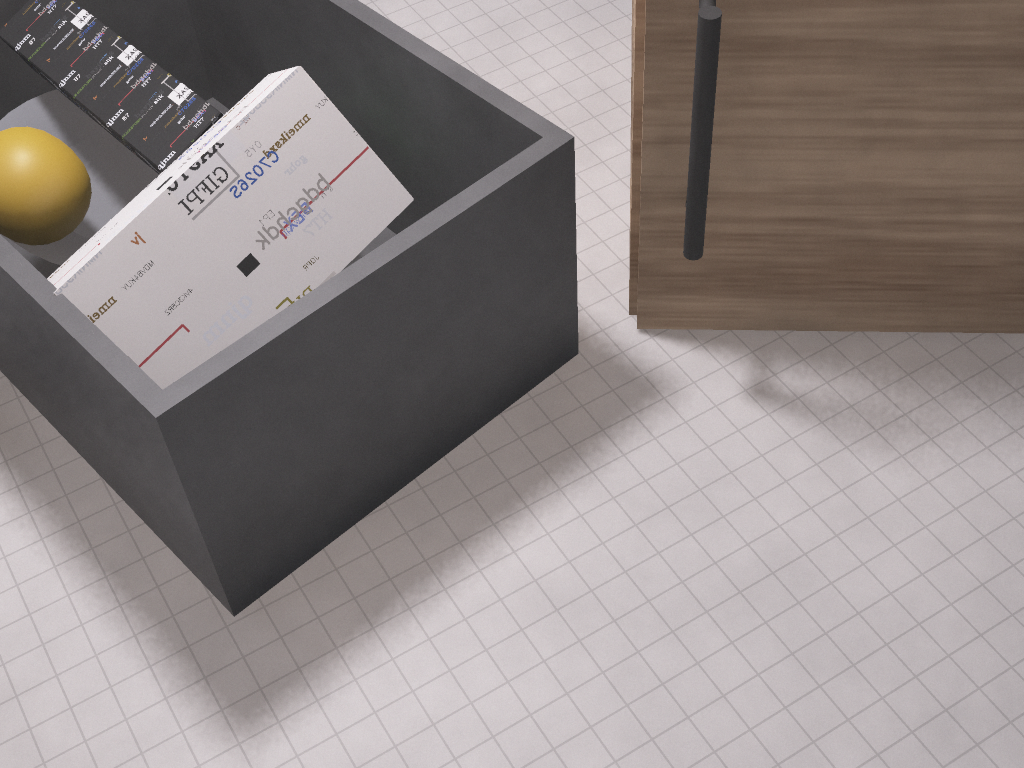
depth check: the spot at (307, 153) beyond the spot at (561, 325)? No
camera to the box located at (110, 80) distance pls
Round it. 79 cm
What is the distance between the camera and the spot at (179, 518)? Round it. 70 cm
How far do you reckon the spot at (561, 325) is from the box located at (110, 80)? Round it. 30 cm
